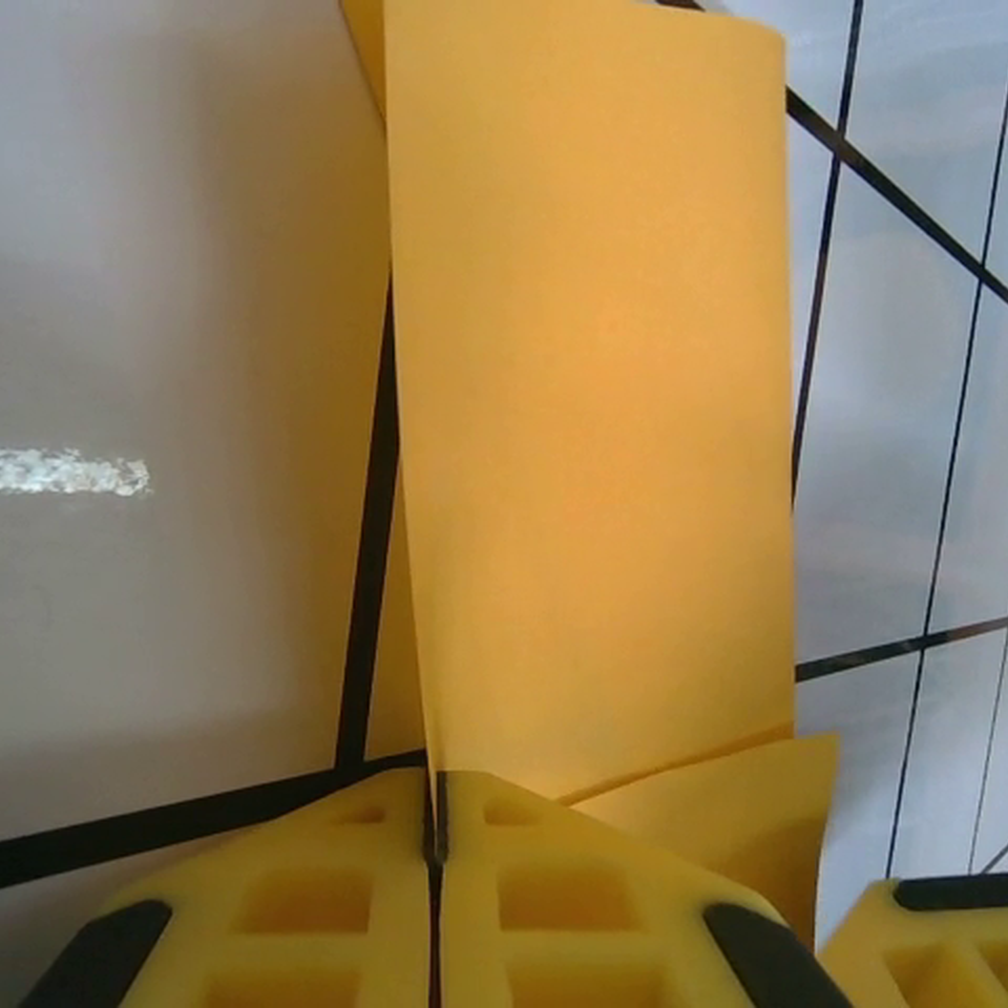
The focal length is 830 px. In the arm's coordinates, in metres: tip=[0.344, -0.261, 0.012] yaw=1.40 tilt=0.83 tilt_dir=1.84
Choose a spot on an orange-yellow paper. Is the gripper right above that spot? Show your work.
Orange-yellow paper: at (589, 242)
Going straight down, the gripper lands at: (416, 801)
Gap right in the image: about 0.025 m
Gap up in the image: about 0.065 m
Image right, in the arm's axes = (cos(yaw), sin(yaw)) = (cos(1.40), sin(1.40)) = (0.170, 0.985)
Image up, in the arm's axes = (-sin(yaw), cos(yaw)) = (-0.985, 0.170)
Move = gap right * image right + gap up * image up = 0.025 * (0.170, 0.985) + 0.065 * (-0.985, 0.170) = (-0.060, 0.036) m
Target = tip + move = (0.344, -0.261) + (-0.060, 0.036) = (0.284, -0.225) m
Distance to move = sqrt((-0.060)^2 + 0.036^2) = 0.070 m
Lined up (within 0.02 m)? 0.070 >= 0.02, so no
